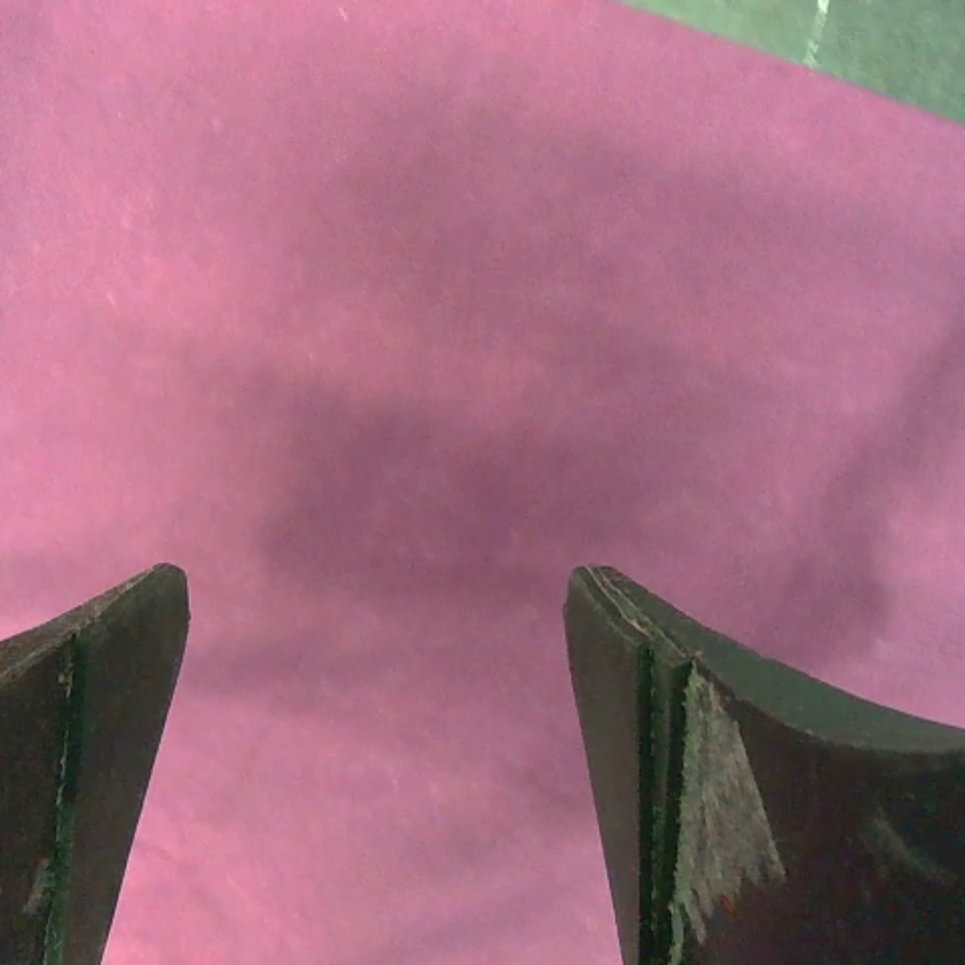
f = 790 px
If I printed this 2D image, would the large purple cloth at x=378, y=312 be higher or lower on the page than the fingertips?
higher
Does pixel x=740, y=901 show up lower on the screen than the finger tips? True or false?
true
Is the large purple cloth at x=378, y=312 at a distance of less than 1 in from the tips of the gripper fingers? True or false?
false
